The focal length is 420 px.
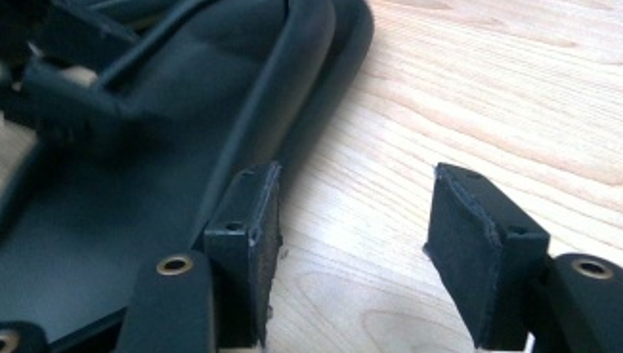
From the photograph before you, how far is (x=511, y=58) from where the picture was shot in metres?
0.25

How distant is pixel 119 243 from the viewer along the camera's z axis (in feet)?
0.57

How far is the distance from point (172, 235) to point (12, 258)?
0.07 m

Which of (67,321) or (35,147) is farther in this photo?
(35,147)

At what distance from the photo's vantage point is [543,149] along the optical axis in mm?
207

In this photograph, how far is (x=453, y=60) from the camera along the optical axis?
0.833 ft

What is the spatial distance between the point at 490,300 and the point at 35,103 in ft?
0.40

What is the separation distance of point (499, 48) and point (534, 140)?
3.16 inches

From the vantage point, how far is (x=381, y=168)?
20.0 centimetres

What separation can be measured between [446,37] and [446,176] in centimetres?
20.2

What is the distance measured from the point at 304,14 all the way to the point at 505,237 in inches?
6.12

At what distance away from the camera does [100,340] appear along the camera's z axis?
0.216 feet

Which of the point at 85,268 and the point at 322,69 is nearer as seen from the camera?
the point at 85,268

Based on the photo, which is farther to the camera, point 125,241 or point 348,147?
point 348,147

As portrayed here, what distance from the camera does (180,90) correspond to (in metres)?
0.22

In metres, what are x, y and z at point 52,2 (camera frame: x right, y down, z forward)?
(-0.102, -0.069, 0.163)

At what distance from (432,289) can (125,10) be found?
9.25 inches

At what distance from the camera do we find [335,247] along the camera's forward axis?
0.17m

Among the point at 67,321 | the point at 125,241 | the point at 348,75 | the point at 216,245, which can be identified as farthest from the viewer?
the point at 348,75

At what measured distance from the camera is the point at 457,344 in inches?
5.84

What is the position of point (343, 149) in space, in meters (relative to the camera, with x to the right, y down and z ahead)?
(0.016, -0.013, 0.209)

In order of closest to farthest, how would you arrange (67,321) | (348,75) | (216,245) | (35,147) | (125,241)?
(216,245) < (67,321) < (125,241) < (35,147) < (348,75)

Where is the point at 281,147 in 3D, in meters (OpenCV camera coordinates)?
(-0.014, -0.013, 0.191)
